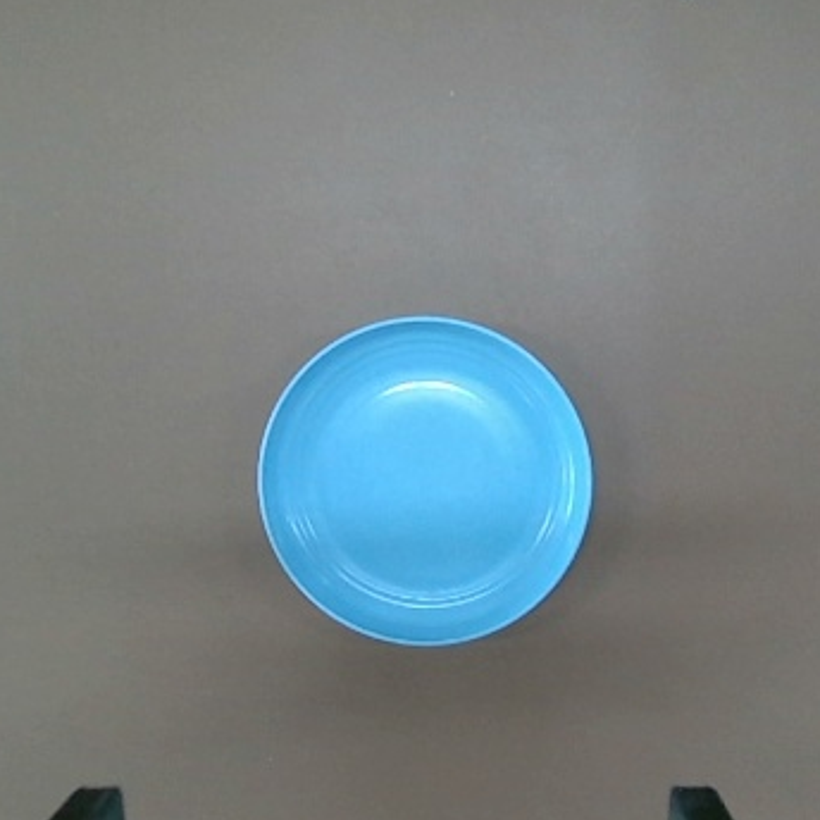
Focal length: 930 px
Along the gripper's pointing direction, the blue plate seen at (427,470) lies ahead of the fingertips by 15.8 in.
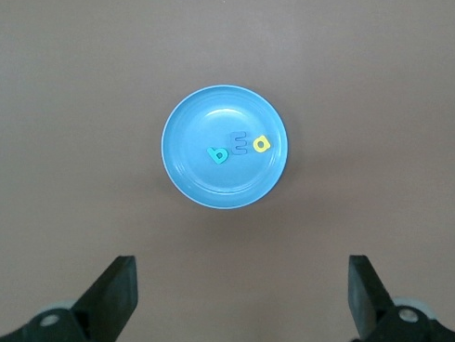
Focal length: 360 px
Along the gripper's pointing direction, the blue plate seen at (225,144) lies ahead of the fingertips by 16.6 in.
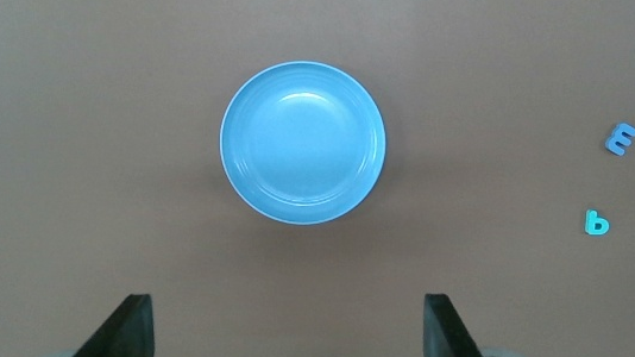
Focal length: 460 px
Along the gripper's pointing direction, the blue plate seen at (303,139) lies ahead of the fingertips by 16.0 in.
